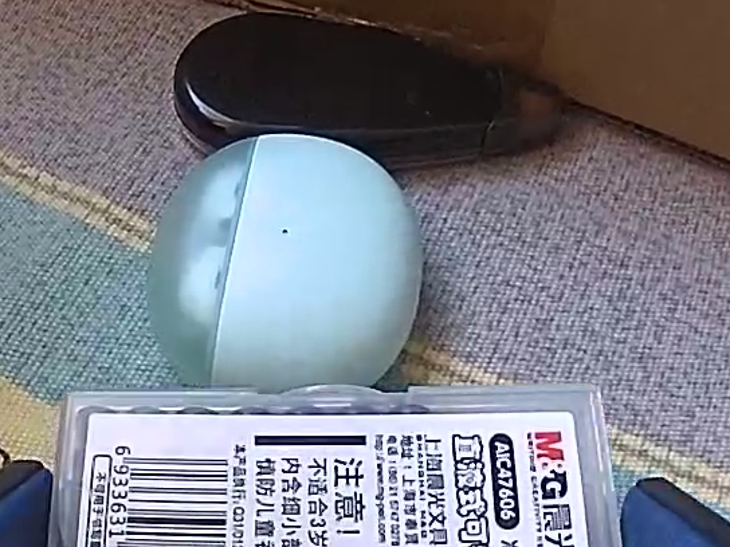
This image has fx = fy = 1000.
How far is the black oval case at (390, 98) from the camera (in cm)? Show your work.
Real size ≈ 8.8 cm
Edge pixels: (174, 73), (564, 119)
Apparent size = √((564 - 174)² + (119 - 73)²) = 393 px
Distance = focal length × real size / apparent size = 1000 × 8.8 / 393 = 22.4 cm
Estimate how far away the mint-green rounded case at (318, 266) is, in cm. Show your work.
Real size ≈ 5.1 cm
Edge pixels: (150, 252), (421, 275)
Apparent size = √((421 - 150)² + (275 - 252)²) = 272 px
Distance = focal length × real size / apparent size = 1000 × 5.1 / 272 = 18.8 cm
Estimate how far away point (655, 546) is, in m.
0.12
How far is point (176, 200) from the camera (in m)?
0.20
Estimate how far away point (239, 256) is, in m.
0.18
